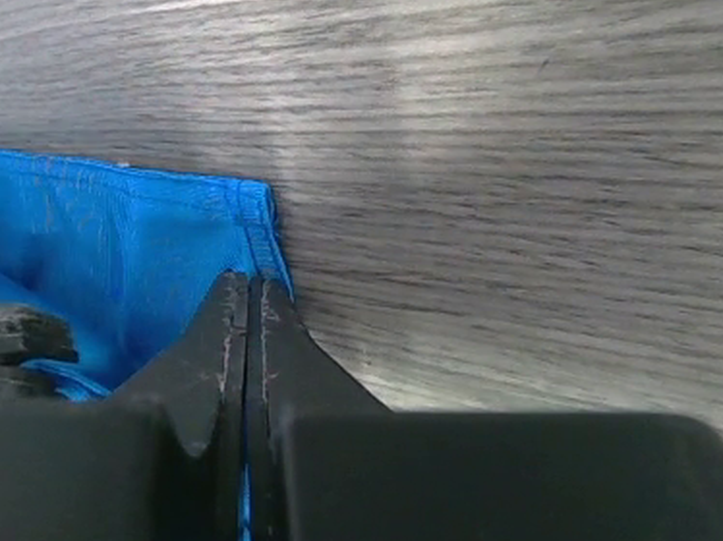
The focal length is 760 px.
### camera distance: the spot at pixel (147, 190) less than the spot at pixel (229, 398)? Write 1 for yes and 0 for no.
0

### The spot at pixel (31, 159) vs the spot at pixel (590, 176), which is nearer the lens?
The spot at pixel (590, 176).

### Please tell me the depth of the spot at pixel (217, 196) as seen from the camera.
5.8 in.

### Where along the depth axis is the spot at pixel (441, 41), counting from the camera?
4.2 in.

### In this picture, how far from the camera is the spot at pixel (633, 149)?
3.9 in.

